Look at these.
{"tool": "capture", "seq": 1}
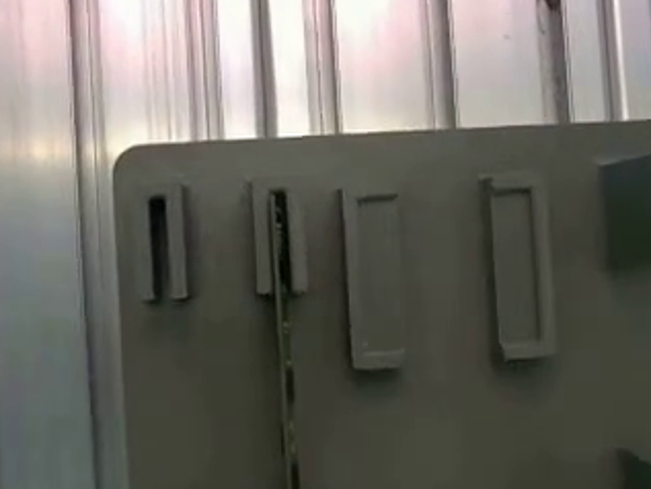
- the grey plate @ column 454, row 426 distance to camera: 27 centimetres
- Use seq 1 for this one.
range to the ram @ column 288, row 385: 26 centimetres
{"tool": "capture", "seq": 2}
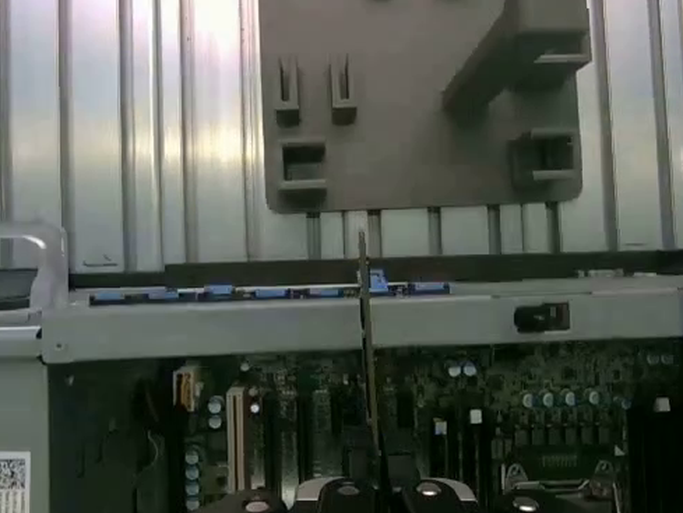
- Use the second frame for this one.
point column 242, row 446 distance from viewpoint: 32 centimetres
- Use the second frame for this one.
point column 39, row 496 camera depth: 19 centimetres
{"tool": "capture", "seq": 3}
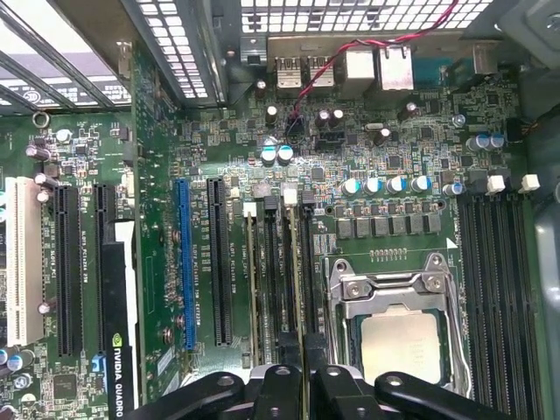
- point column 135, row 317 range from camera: 12 centimetres
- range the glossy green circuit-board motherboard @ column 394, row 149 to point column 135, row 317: 16 centimetres
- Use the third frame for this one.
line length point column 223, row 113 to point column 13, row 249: 13 centimetres
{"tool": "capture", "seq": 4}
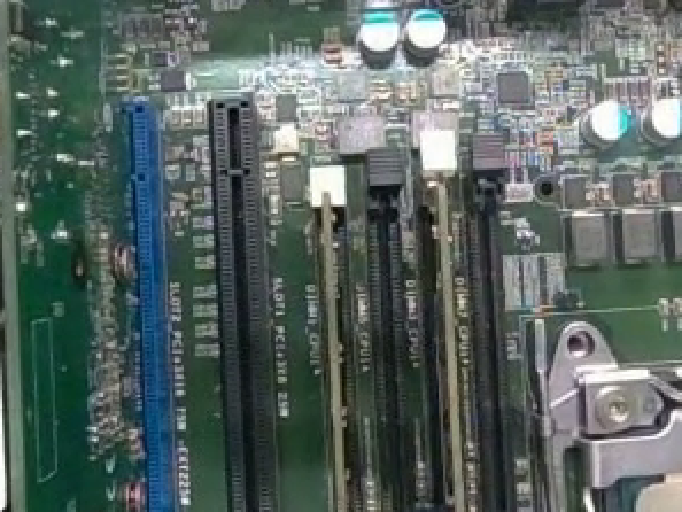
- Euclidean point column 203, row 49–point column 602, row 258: 9 centimetres
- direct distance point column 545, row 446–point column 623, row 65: 8 centimetres
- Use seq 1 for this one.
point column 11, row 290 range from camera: 26 centimetres
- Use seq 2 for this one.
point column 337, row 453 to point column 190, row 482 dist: 9 centimetres
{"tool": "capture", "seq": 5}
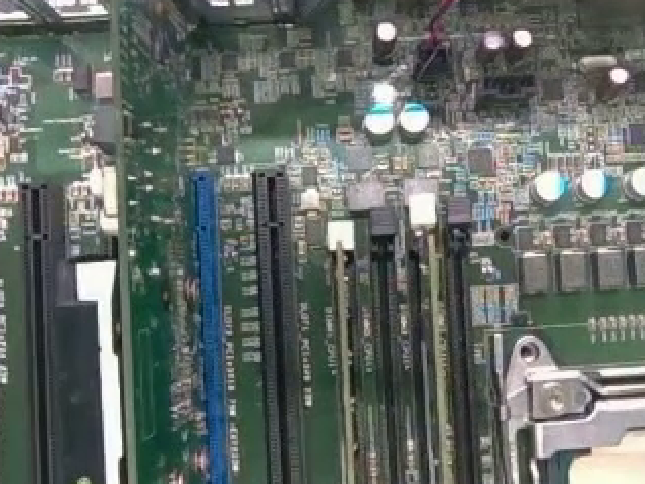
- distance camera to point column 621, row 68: 21 centimetres
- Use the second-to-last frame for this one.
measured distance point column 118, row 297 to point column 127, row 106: 4 centimetres
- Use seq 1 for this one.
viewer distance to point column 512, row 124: 28 centimetres
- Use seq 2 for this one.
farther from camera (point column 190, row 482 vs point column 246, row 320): Point column 190, row 482
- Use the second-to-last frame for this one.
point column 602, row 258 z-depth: 18 centimetres
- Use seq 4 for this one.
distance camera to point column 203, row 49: 19 centimetres
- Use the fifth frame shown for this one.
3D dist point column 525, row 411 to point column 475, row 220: 5 centimetres
